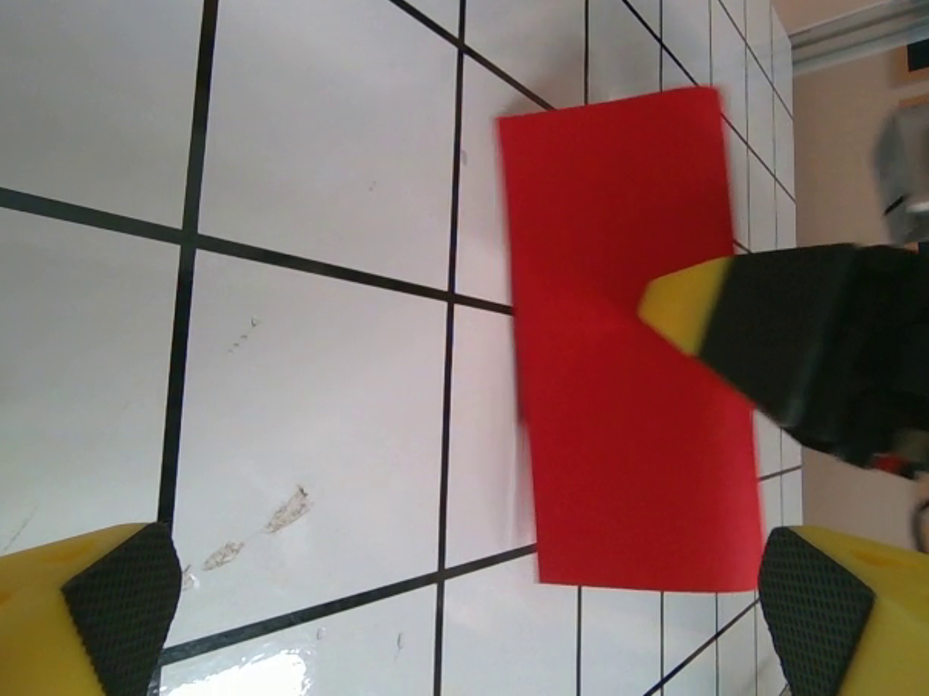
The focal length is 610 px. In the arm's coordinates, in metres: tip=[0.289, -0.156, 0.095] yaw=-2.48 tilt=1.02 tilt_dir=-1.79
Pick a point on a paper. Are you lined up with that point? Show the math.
Paper: pixel (626, 437)
Where the gripper would land if lowered straight down: (192, 495)
Offset right in the picture ≈ 0.157 m
Offset up in the picture ≈ 0.008 m
Picture right, in the arm's axes = (cos(yaw), sin(yaw)) = (cos(-2.48), sin(-2.48)) = (-0.789, -0.614)
Picture up, in the arm's axes = (-sin(yaw), cos(yaw)) = (0.614, -0.789)
Move = offset right * picture right + offset up * picture up = 0.157 * (-0.789, -0.614) + 0.008 * (0.614, -0.789) = (-0.119, -0.103) m
New position = tip + move = (0.289, -0.156) + (-0.119, -0.103) = (0.170, -0.259) m
Distance to move = sqrt((-0.119)^2 + (-0.103)^2) = 0.157 m
Lined up (within 0.02 m)? 0.157 >= 0.02, so no
